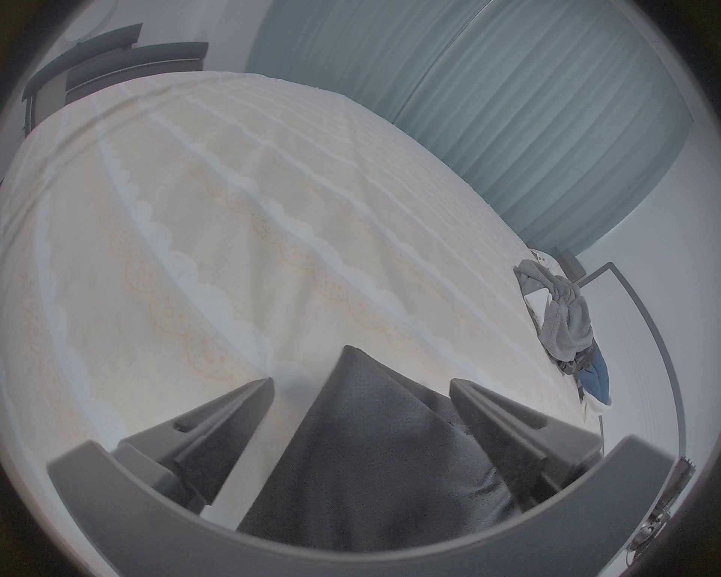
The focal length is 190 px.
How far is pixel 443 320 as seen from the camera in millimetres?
159

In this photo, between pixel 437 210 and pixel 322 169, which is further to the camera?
pixel 437 210

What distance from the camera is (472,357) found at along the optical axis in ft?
0.50

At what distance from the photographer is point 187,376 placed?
0.200 feet

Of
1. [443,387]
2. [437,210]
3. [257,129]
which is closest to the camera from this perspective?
[443,387]

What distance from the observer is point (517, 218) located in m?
1.13

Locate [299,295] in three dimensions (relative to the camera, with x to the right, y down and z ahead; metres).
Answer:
(-0.034, 0.004, 0.108)

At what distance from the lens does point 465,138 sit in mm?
973

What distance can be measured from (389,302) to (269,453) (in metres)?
0.11

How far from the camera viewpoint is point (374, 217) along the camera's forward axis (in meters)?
0.19

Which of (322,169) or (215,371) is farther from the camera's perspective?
(322,169)

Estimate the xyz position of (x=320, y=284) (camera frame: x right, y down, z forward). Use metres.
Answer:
(-0.024, -0.003, 0.118)

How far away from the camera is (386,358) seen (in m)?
0.11

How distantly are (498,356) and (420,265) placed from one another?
0.13 m

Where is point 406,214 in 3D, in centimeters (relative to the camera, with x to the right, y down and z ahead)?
(5.9, -9.2, 23.1)

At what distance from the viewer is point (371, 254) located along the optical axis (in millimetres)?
156

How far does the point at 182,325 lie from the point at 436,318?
0.17m

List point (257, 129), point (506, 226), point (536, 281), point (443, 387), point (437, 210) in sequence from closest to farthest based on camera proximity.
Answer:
point (443, 387), point (257, 129), point (437, 210), point (536, 281), point (506, 226)

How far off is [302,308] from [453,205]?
1.402 ft

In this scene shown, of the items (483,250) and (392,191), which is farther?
(483,250)

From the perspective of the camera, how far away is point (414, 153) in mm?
562

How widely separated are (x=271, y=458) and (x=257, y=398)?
0.03 metres

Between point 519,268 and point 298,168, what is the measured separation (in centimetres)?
50.8
